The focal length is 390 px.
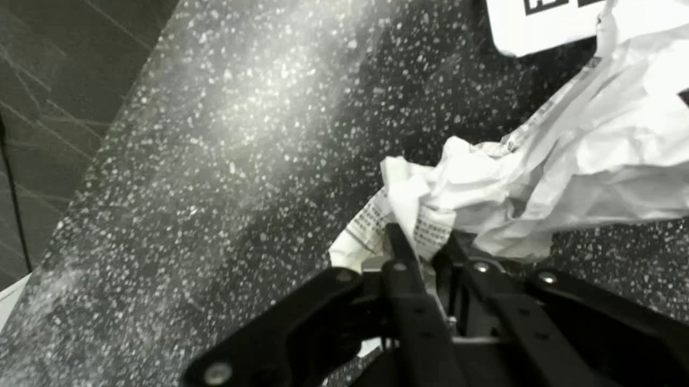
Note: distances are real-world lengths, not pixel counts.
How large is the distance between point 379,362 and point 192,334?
179 millimetres

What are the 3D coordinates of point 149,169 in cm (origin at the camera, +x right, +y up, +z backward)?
(-9.8, 1.3, -19.7)

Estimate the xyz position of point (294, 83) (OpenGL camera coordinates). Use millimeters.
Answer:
(-23, 50, -174)

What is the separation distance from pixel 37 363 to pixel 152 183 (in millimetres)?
162

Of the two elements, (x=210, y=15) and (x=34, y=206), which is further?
(x=34, y=206)

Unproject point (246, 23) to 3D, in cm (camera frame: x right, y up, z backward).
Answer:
(-4.2, 7.3, -16.8)

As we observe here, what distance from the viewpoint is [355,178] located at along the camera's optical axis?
18.8 centimetres

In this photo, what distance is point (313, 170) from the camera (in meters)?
0.188

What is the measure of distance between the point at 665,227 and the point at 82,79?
126.0 cm

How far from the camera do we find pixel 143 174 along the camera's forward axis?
198 millimetres

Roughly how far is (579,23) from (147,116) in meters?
0.185

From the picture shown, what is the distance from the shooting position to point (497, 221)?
15.3cm

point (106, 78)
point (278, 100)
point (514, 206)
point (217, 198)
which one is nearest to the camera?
point (514, 206)

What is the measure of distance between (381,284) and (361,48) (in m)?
0.100

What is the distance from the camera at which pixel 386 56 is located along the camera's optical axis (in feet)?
0.547

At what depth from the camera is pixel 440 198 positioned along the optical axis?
0.151 metres

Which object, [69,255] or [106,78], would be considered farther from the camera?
[106,78]

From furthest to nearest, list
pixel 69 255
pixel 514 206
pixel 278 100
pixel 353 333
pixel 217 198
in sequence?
pixel 69 255, pixel 217 198, pixel 278 100, pixel 514 206, pixel 353 333

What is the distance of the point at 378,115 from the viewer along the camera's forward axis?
17.6cm

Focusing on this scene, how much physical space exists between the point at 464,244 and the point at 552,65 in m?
0.082

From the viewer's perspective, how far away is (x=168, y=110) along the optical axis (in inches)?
7.27

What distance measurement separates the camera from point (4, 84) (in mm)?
1081

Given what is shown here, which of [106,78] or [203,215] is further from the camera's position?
[106,78]
